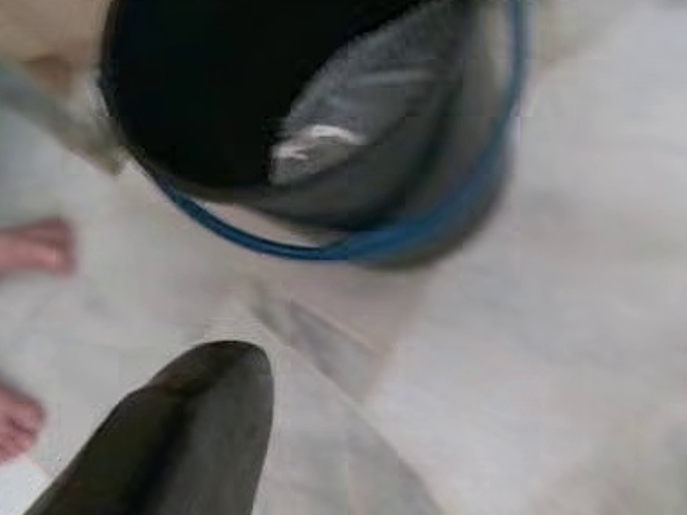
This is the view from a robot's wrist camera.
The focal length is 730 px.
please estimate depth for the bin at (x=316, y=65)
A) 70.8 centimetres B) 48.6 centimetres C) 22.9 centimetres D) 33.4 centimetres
A)
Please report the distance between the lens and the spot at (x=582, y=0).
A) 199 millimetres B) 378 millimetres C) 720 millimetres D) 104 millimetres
C)
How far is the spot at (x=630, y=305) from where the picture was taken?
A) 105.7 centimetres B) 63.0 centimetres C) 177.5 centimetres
B)
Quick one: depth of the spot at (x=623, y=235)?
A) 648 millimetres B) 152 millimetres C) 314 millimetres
A)
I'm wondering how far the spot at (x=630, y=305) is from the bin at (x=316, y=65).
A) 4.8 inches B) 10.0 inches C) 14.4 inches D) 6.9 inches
C)
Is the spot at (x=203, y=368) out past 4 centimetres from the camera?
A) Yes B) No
A)
